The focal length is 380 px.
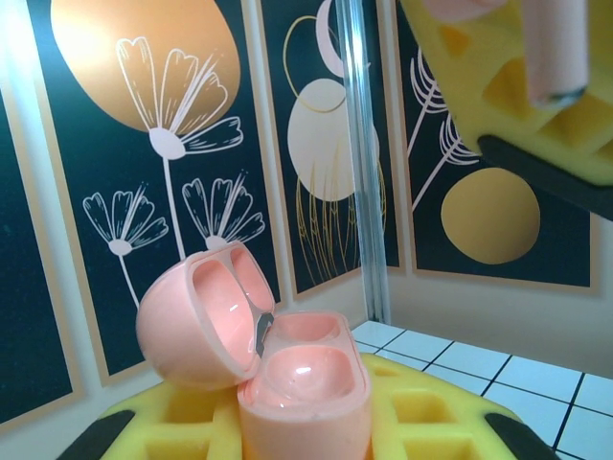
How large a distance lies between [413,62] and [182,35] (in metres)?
0.43

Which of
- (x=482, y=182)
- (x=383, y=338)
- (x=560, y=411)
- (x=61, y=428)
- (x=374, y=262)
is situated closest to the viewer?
(x=61, y=428)

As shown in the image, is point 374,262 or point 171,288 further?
point 374,262

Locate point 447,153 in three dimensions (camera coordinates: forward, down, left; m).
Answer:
(0.727, -0.151, -0.276)

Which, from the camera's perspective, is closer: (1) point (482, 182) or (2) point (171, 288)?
(2) point (171, 288)

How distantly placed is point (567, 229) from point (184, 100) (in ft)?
2.10

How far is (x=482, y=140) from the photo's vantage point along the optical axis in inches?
3.01

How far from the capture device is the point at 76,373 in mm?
470

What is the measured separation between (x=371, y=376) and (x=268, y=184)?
61.7 cm

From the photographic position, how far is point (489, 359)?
2.074ft

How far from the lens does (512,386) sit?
1.815ft

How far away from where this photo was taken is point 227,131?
2.017 ft

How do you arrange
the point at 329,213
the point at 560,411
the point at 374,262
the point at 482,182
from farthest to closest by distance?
1. the point at 374,262
2. the point at 329,213
3. the point at 482,182
4. the point at 560,411

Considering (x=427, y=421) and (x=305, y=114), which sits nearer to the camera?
(x=427, y=421)

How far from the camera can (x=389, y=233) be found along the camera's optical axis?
856 millimetres

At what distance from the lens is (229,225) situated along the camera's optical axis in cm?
62.4

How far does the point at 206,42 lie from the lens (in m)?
0.58

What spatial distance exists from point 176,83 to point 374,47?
442mm

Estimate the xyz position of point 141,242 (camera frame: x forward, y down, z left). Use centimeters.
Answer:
(52.3, 1.5, 22.6)

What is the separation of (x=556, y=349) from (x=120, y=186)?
749 millimetres

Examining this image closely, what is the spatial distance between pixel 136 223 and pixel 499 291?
2.097 ft

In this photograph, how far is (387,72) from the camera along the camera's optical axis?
2.556 ft

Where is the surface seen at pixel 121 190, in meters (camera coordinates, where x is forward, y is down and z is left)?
(0.501, -0.056, 0.244)
